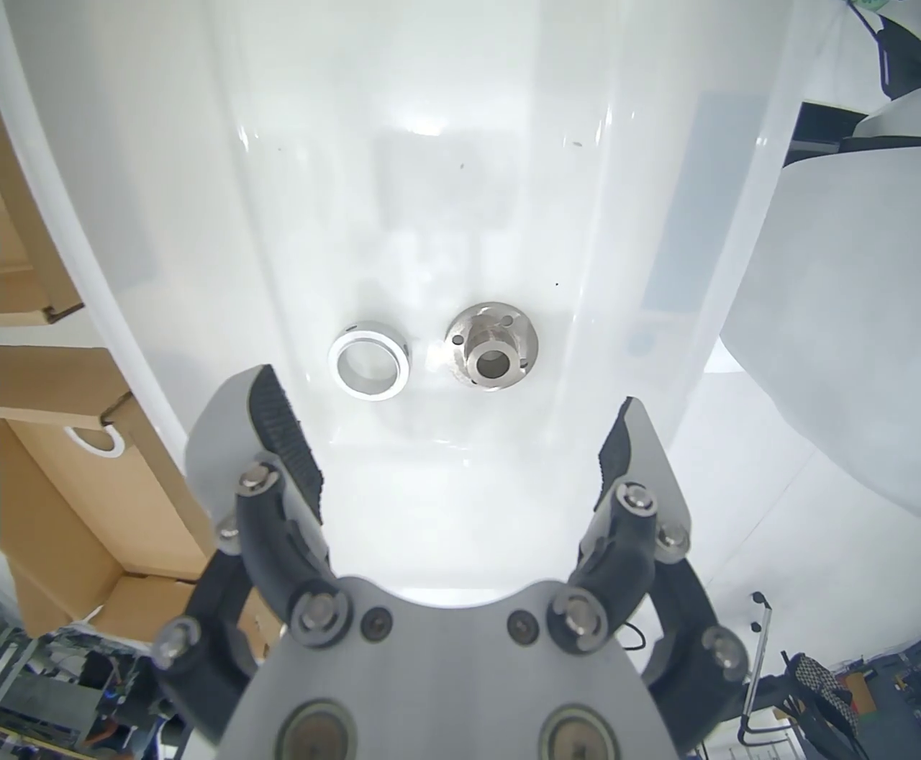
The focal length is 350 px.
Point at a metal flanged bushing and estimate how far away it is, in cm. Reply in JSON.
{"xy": [491, 341], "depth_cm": 18.4}
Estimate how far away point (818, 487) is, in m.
1.533
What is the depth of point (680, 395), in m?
0.232
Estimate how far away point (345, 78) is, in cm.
14.3
